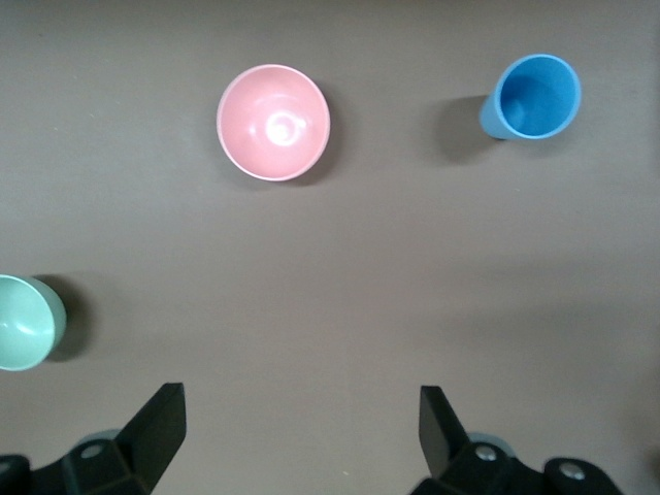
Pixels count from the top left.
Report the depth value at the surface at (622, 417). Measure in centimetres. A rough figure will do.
54 centimetres.
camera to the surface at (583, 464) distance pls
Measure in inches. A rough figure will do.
Close to 4 inches.
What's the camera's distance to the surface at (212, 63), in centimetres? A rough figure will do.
Its depth is about 53 centimetres.
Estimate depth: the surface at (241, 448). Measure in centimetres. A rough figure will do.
60 centimetres from the camera.
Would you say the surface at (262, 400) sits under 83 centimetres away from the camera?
Yes.
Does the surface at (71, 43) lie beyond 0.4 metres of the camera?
Yes.
